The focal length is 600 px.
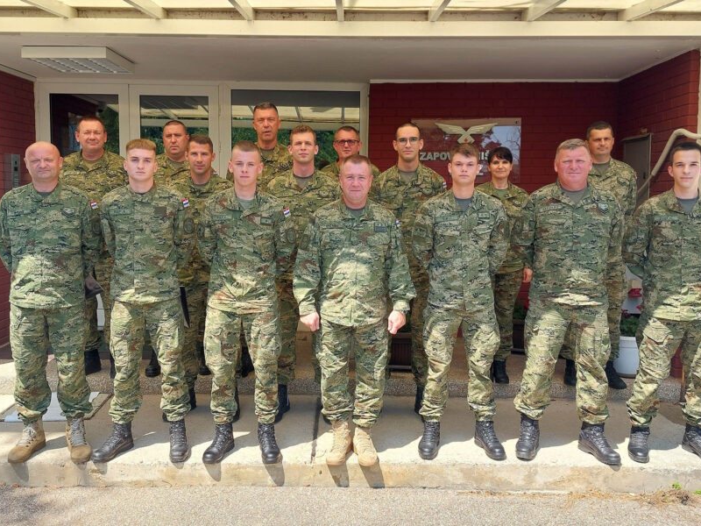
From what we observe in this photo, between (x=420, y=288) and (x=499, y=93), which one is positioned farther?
(x=499, y=93)

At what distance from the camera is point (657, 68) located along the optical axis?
5.25 meters

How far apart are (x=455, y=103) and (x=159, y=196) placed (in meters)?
3.67

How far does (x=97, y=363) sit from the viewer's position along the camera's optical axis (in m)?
4.94

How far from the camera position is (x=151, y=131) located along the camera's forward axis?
6.65 meters

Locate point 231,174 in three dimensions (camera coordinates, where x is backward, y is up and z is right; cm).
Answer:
(-490, 72, -97)

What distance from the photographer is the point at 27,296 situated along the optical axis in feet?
11.9

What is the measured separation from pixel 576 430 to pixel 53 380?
4003mm

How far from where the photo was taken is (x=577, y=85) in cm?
622

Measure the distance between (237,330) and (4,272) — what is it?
3.63 m

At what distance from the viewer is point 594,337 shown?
3.65m

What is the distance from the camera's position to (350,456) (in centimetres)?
369

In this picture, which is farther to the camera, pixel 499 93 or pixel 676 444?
pixel 499 93

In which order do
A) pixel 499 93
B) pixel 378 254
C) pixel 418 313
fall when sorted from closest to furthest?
pixel 378 254 → pixel 418 313 → pixel 499 93

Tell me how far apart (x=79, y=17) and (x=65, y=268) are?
201 cm

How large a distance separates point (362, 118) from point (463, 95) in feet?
3.65

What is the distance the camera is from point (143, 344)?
3.77 meters

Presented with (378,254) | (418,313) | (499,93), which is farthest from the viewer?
(499,93)

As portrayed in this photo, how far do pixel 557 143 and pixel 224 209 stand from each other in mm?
4133

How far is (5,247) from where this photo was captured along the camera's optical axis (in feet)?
12.4

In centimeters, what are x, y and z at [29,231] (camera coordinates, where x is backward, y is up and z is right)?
(-366, 19, -195)

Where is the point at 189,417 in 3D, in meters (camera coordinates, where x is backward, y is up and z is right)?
(-4.27, -1.10, -1.15)
